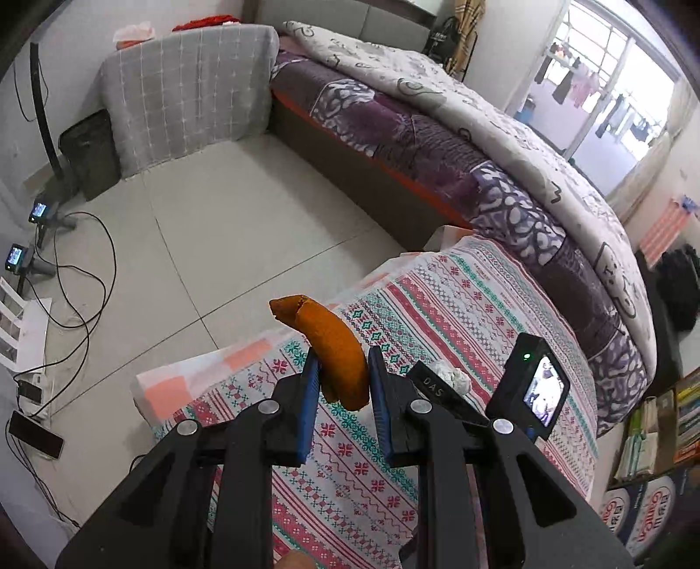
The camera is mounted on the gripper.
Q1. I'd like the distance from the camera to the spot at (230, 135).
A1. Estimated at 91.0 centimetres.

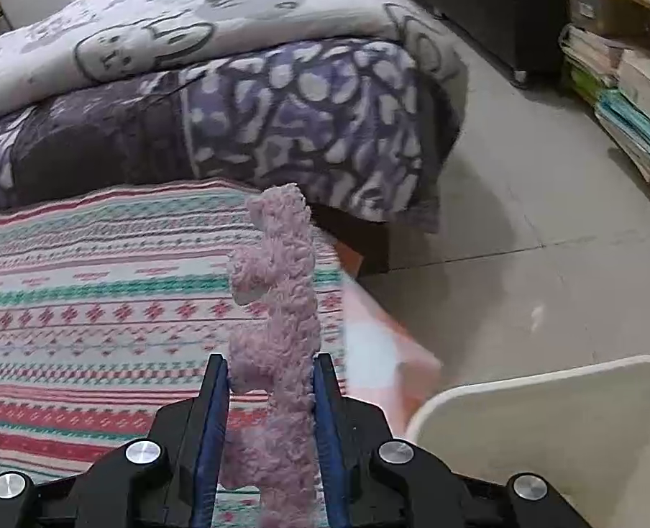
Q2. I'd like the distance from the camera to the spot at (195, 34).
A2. Estimated at 49.7 centimetres.

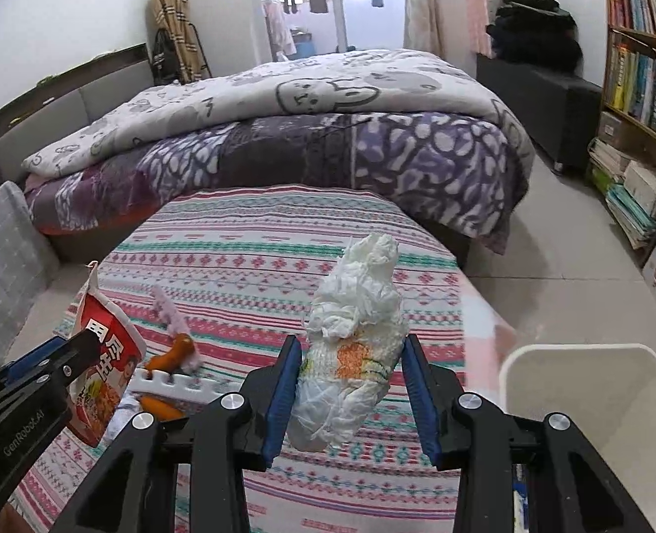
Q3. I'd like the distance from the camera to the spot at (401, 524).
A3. Estimated at 15.7 centimetres.

